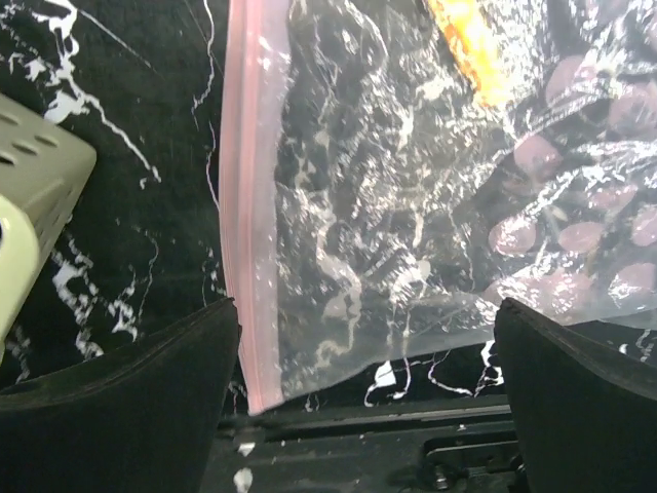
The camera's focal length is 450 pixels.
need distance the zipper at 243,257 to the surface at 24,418 179 mm.
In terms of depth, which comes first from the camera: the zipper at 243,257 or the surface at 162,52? The surface at 162,52.
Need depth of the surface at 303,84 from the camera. 203 mm.
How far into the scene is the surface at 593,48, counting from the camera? 200 mm.
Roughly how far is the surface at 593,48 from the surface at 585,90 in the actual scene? 19 mm.
